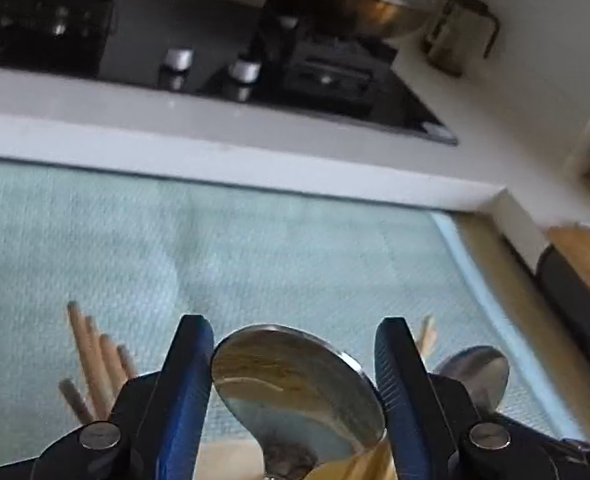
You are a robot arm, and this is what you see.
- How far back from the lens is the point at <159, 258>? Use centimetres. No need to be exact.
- The depth is 48 centimetres.
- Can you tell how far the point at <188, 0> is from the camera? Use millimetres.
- Maybe 872 millimetres.
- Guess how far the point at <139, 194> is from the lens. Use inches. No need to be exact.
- It's about 21 inches away.
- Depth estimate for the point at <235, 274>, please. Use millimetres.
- I'd estimate 499 millimetres.
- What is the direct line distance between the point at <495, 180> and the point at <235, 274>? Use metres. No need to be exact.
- Straight line: 0.42 metres.
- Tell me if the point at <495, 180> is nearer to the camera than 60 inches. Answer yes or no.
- Yes
